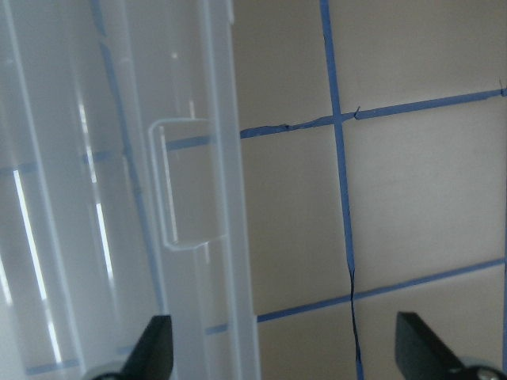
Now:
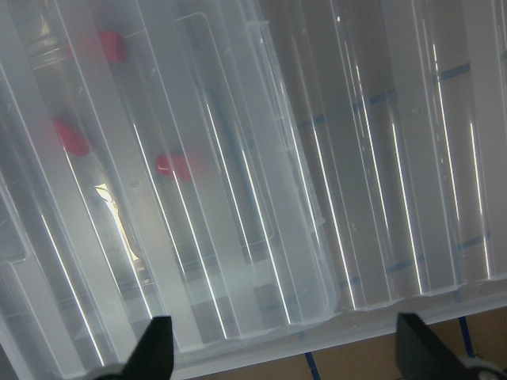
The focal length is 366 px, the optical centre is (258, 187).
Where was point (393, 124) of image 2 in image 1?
out of view
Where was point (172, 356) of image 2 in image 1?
on the gripper
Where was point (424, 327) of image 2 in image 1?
on the gripper
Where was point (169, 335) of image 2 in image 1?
on the gripper
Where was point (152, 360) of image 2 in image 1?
on the gripper
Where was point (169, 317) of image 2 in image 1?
on the gripper
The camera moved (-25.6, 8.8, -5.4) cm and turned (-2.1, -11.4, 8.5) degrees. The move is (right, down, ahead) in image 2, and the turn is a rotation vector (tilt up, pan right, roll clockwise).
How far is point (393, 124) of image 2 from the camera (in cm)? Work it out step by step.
Same point in image 1: out of view, so can't triangulate
Estimated depth: about 32.0 cm
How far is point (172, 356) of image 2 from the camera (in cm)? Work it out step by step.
Same point in image 1: it moves with the camera, so can't triangulate
Estimated depth: about 14.7 cm
